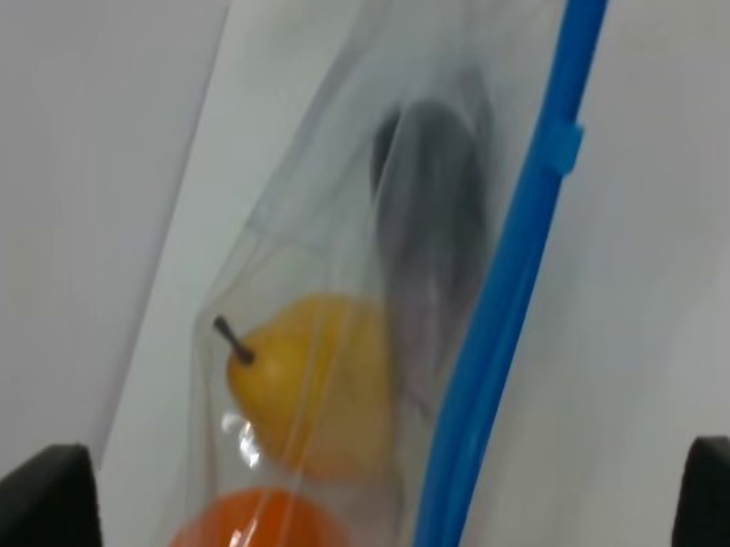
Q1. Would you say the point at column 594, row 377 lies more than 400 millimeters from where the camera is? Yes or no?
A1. no

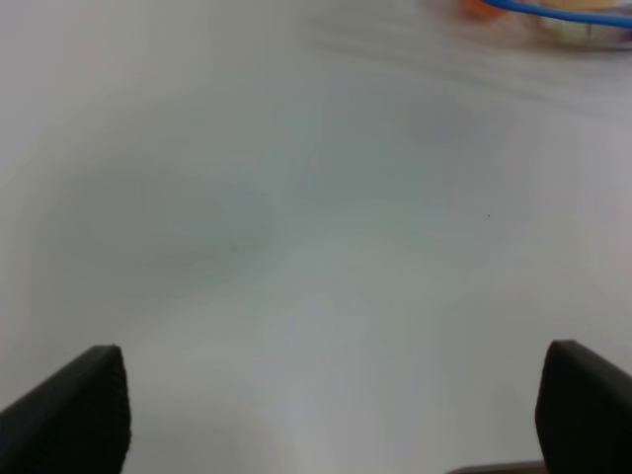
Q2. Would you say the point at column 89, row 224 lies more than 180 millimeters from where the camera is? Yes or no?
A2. yes

